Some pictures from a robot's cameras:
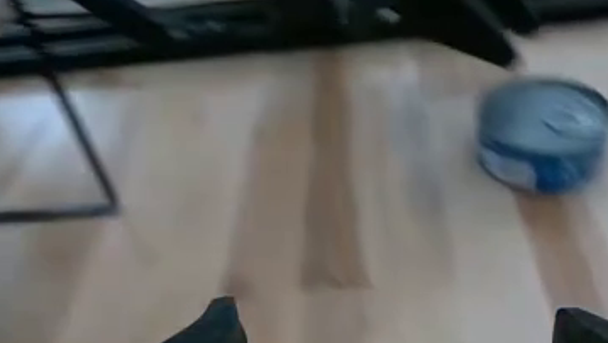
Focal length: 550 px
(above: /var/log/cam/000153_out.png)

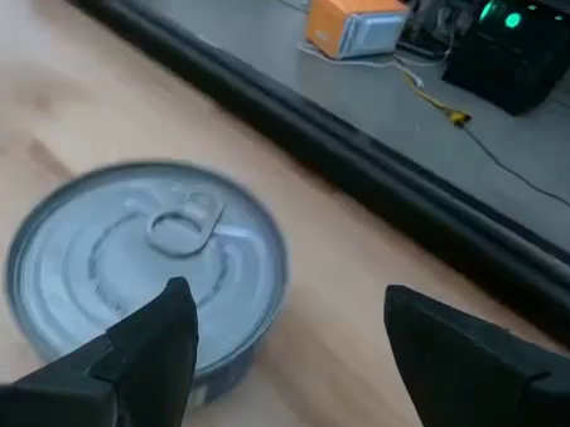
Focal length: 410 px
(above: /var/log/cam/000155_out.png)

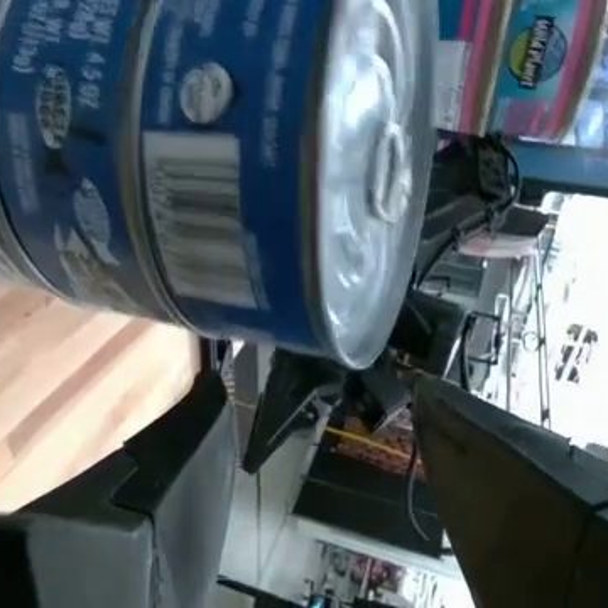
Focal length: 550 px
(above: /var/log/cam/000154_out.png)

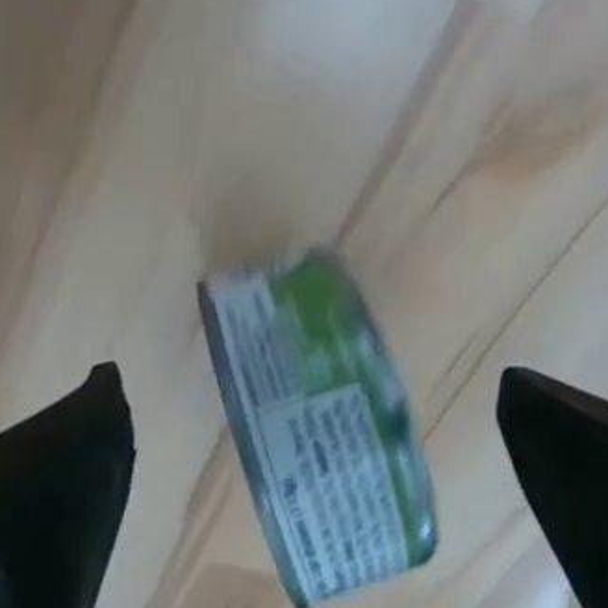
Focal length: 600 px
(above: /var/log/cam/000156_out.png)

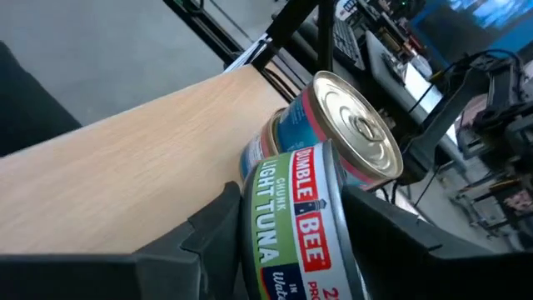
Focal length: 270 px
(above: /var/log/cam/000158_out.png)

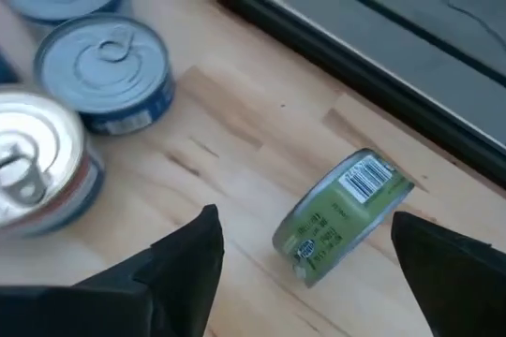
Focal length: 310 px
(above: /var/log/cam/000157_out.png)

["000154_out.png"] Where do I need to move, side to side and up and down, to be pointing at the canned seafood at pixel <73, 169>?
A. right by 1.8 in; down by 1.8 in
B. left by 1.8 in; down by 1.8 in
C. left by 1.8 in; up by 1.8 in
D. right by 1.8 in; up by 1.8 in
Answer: C. left by 1.8 in; up by 1.8 in
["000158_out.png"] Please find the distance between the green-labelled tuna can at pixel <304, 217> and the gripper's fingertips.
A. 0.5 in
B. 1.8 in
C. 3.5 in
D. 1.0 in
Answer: D. 1.0 in
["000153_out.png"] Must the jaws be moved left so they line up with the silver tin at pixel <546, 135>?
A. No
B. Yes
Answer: A. No
